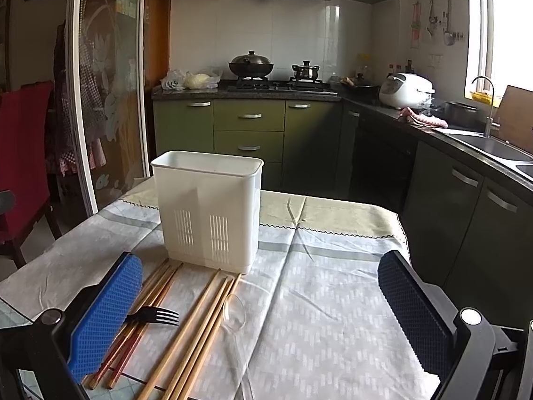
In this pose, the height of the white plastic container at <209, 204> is 156 millimeters.
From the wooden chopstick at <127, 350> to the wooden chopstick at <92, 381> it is 59 millimeters.
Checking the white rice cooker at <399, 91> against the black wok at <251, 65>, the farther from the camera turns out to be the black wok.
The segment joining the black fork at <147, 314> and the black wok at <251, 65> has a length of 1830 millimeters.
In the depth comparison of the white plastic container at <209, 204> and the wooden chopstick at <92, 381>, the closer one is the wooden chopstick.
